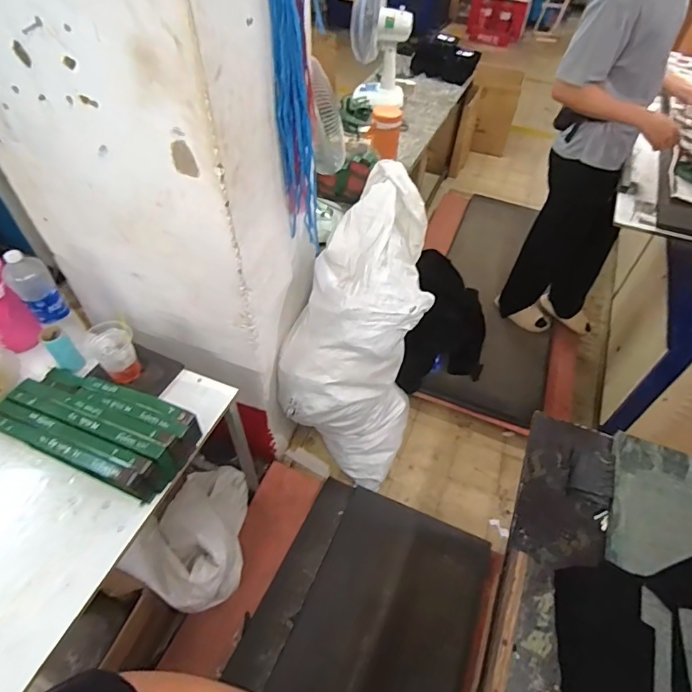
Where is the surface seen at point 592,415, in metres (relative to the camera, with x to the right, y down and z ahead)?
(1.099, 0.305, 1.985)

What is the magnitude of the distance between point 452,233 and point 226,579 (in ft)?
6.897

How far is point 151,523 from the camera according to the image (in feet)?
5.002

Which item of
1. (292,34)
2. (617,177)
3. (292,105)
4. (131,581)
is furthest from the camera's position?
(617,177)

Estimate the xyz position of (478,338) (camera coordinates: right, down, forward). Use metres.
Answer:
(0.598, -0.034, 2.019)

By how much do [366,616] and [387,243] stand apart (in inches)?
45.23

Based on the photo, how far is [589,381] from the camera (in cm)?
216.7

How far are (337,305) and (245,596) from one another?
0.970m

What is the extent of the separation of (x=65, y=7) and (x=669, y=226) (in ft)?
5.111

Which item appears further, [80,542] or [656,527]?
[80,542]

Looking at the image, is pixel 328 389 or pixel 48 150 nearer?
pixel 48 150

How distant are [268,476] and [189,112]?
1276 mm

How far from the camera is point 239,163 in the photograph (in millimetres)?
966

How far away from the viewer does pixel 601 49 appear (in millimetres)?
1210

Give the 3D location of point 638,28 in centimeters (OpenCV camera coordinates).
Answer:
(78.5, -85.0, 118.1)

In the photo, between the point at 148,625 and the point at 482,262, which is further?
the point at 482,262

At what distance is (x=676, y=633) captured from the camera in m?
0.605

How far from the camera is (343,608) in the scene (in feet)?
4.757

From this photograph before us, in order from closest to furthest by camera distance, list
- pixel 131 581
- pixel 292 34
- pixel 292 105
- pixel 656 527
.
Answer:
pixel 656 527
pixel 292 34
pixel 292 105
pixel 131 581

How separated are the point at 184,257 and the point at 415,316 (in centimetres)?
64.6

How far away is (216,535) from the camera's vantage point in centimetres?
136.9

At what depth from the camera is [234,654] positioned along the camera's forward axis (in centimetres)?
135.2

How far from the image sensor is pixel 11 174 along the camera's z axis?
1142 millimetres
